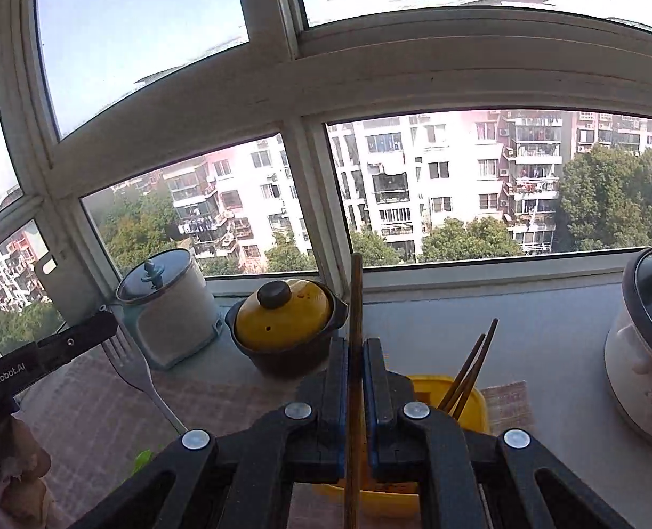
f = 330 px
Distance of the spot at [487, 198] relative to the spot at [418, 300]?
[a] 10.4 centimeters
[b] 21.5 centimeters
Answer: [b]
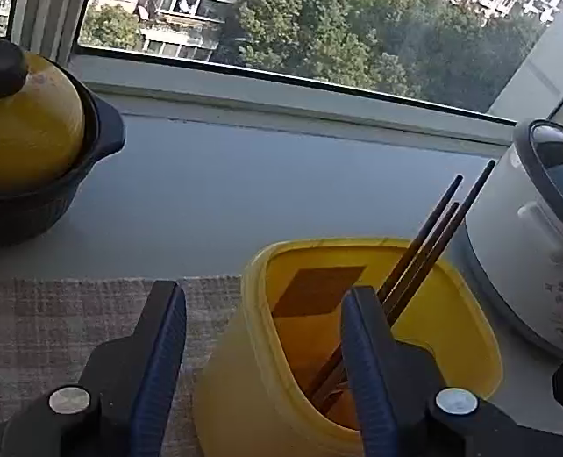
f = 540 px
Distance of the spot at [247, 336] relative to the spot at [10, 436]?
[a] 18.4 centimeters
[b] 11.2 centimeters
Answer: [a]
